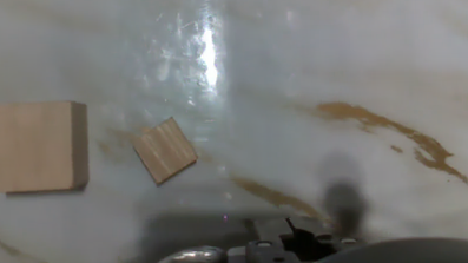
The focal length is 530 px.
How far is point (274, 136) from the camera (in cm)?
35.1
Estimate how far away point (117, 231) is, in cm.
34.5
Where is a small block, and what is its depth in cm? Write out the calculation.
Pixel: (34, 131)
Endpoints: (34, 102), (37, 192)
Size in the image = sqrt((37 - 34)**2 + (192 - 102)**2) = 90 px
Actual size ~ 5.0 cm
Depth = focal length * actual size / size in the image = 530 * 5.0 / 90 = 29.4 cm
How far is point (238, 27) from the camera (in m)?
0.353
